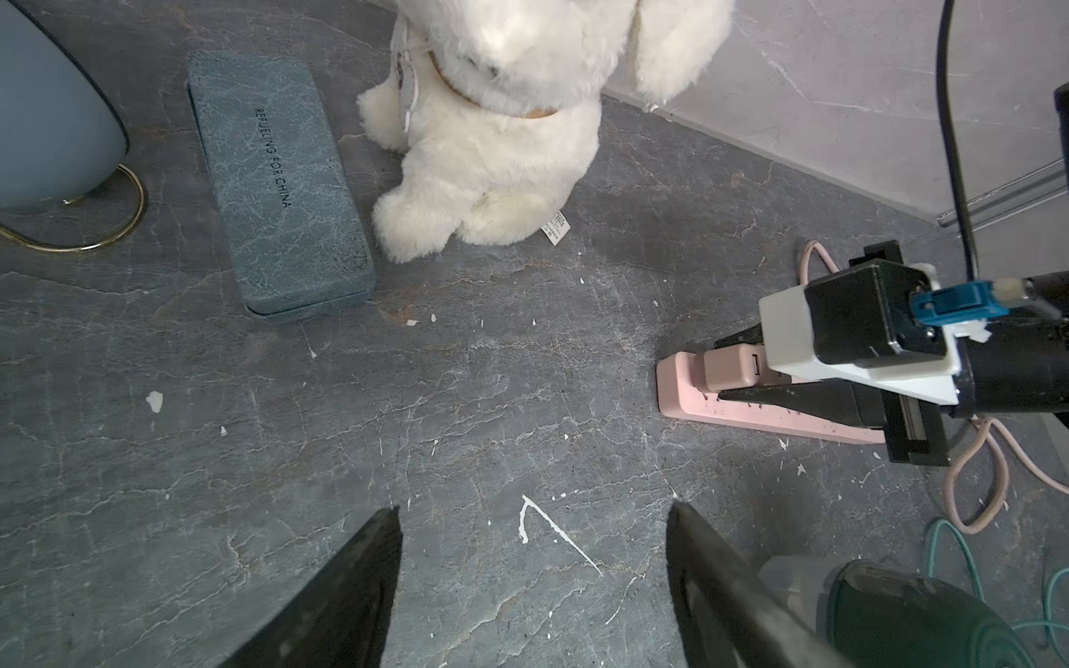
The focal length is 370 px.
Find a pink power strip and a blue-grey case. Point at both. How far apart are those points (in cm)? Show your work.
Pink power strip: at (683, 399), depth ~ 27.2 cm
Blue-grey case: at (277, 184), depth ~ 21.3 cm
Difference across the image ~ 28.5 cm
Depth difference = 27.2 - 21.3 = 5.9 cm
Total distance = sqrt(difference across the image**2 + depth difference**2) = sqrt(28.5**2 + 5.9**2) = 29.1 cm
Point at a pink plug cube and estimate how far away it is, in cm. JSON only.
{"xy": [732, 368], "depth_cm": 25.1}
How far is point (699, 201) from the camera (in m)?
0.398
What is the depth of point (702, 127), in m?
0.448
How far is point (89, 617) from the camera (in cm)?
15.8
